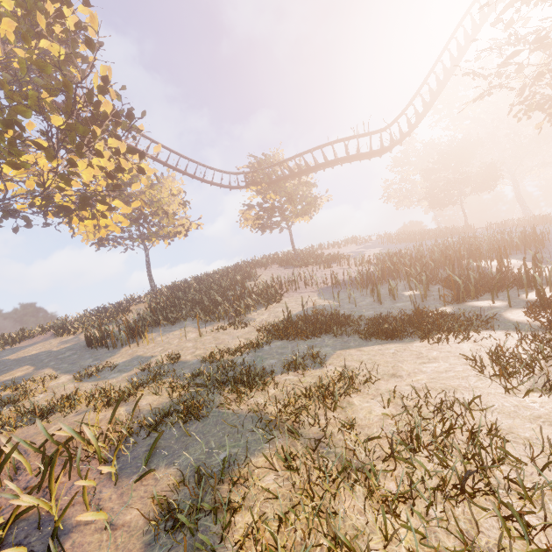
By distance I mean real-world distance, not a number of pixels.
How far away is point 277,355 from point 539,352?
6.21m

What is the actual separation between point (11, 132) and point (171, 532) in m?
13.5

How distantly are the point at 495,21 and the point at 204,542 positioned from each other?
13.8 metres

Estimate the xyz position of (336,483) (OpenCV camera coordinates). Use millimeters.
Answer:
(768, 2651, 3596)

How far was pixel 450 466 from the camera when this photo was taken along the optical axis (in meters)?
3.43

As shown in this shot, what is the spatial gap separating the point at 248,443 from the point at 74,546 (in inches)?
95.7

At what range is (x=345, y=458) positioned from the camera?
3738 mm

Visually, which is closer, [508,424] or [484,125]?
[508,424]

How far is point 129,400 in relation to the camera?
24.5 feet

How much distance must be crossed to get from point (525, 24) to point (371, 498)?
1768 centimetres

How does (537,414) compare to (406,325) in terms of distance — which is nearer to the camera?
(537,414)

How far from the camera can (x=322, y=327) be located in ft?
32.4

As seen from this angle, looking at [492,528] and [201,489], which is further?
[201,489]

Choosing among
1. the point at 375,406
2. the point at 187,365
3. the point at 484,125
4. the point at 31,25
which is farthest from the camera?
the point at 484,125

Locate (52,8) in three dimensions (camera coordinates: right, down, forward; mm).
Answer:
(-10761, -12874, 13401)

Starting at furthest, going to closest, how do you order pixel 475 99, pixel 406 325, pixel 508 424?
pixel 475 99, pixel 406 325, pixel 508 424

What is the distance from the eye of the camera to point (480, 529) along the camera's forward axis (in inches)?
107

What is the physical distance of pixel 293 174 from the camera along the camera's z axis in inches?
987

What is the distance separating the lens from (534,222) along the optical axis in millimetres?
28521

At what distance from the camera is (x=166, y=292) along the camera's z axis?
2390 cm

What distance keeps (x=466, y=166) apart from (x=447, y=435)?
4332cm

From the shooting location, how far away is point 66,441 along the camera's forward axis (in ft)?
17.7

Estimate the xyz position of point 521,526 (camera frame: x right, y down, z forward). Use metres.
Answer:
(2.19, 2.22, 2.51)
